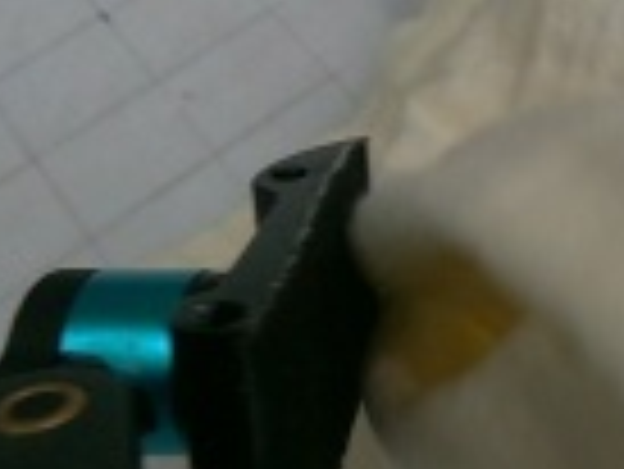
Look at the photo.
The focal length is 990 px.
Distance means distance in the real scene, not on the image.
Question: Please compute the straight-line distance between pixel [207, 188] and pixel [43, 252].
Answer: 2.7cm

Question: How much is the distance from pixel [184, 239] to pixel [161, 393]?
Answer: 8.6cm

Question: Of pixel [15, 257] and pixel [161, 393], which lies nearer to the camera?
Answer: Pixel [161, 393]

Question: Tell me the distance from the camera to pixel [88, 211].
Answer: 17.1cm

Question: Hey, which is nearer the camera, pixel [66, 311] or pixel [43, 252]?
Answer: Pixel [66, 311]

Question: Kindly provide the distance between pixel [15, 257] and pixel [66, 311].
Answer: 9.1cm

